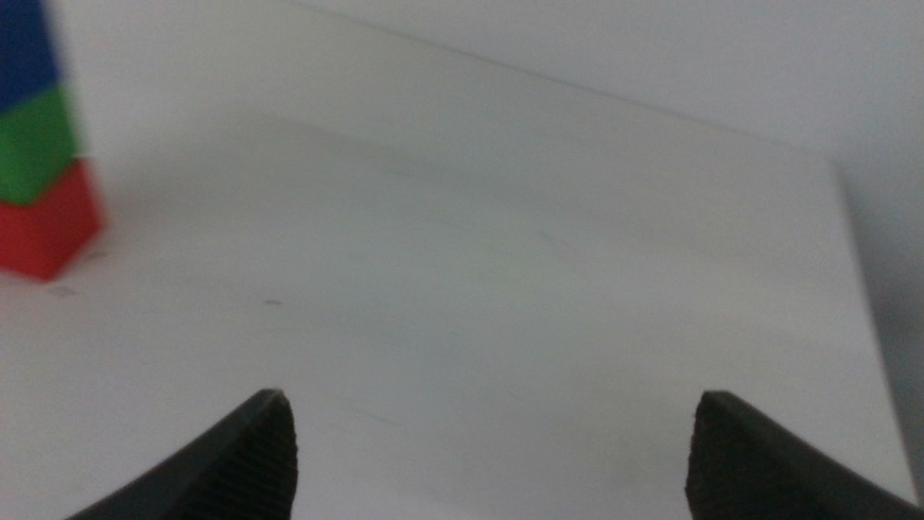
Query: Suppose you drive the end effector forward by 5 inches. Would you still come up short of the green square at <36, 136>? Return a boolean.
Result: true
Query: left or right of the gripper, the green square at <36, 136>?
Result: left
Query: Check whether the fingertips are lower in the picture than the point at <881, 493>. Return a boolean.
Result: false
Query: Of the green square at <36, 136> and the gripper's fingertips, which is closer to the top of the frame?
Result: the green square at <36, 136>
